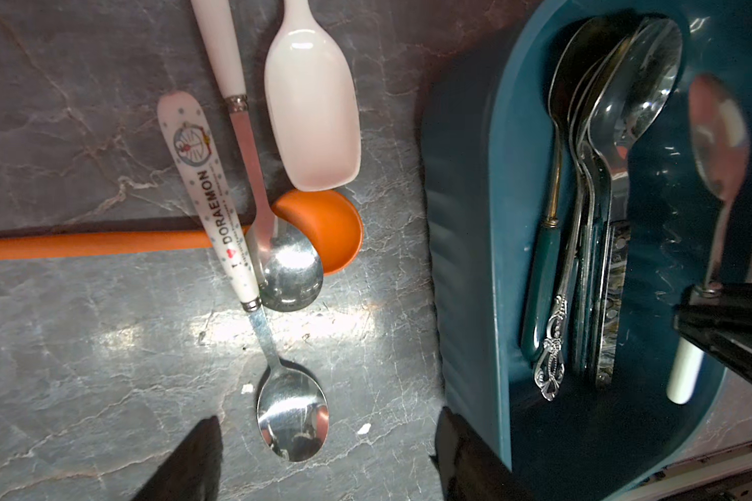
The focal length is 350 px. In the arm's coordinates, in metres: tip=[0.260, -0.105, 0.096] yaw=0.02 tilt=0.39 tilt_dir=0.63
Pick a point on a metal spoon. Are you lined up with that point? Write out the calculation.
Metal spoon: pixel (289, 269)
Going straight down, the gripper lands at: (280, 309)
Offset right in the image: about 0.003 m
Offset up in the image: about 0.021 m
Image right, in the arm's axes = (cos(yaw), sin(yaw)) = (cos(0.02), sin(0.02)) = (1.000, 0.020)
Image up, in the arm's axes = (-sin(yaw), cos(yaw)) = (-0.020, 1.000)
Move = offset right * image right + offset up * image up = 0.003 * (1.000, 0.020) + 0.021 * (-0.020, 1.000) = (0.003, 0.021) m
Target = tip + move = (0.260, -0.105) + (0.003, 0.021) = (0.263, -0.084) m
Distance to move = sqrt(0.003^2 + 0.021^2) = 0.021 m
Lined up (within 0.02 m)? 0.021 >= 0.02, so no
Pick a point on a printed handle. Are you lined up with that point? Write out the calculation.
Printed handle: pixel (183, 120)
Going straight down, the gripper lands at: (280, 309)
Offset right in the image: about -0.034 m
Offset up in the image: about 0.081 m
Image right, in the arm's axes = (cos(yaw), sin(yaw)) = (cos(0.02), sin(0.02)) = (1.000, 0.020)
Image up, in the arm's axes = (-sin(yaw), cos(yaw)) = (-0.020, 1.000)
Move = offset right * image right + offset up * image up = -0.034 * (1.000, 0.020) + 0.081 * (-0.020, 1.000) = (-0.036, 0.080) m
Target = tip + move = (0.260, -0.105) + (-0.036, 0.080) = (0.224, -0.025) m
Distance to move = sqrt((-0.036)^2 + 0.080^2) = 0.088 m
Lined up (within 0.02 m)? 0.088 >= 0.02, so no
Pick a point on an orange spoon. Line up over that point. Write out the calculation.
Orange spoon: pixel (322, 214)
Going straight down, the gripper lands at: (280, 309)
Offset right in the image: about 0.019 m
Offset up in the image: about 0.045 m
Image right, in the arm's axes = (cos(yaw), sin(yaw)) = (cos(0.02), sin(0.02)) = (1.000, 0.020)
Image up, in the arm's axes = (-sin(yaw), cos(yaw)) = (-0.020, 1.000)
Move = offset right * image right + offset up * image up = 0.019 * (1.000, 0.020) + 0.045 * (-0.020, 1.000) = (0.018, 0.045) m
Target = tip + move = (0.260, -0.105) + (0.018, 0.045) = (0.278, -0.060) m
Distance to move = sqrt(0.018^2 + 0.045^2) = 0.048 m
Lined up before the move (within 0.02 m)? 0.048 >= 0.02, so no
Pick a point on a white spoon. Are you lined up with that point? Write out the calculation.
White spoon: pixel (312, 105)
Going straight down, the gripper lands at: (280, 309)
Offset right in the image: about 0.015 m
Offset up in the image: about 0.088 m
Image right, in the arm's axes = (cos(yaw), sin(yaw)) = (cos(0.02), sin(0.02)) = (1.000, 0.020)
Image up, in the arm's axes = (-sin(yaw), cos(yaw)) = (-0.020, 1.000)
Move = offset right * image right + offset up * image up = 0.015 * (1.000, 0.020) + 0.088 * (-0.020, 1.000) = (0.013, 0.088) m
Target = tip + move = (0.260, -0.105) + (0.013, 0.088) = (0.273, -0.017) m
Distance to move = sqrt(0.013^2 + 0.088^2) = 0.089 m
Lined up (within 0.02 m)? 0.089 >= 0.02, so no
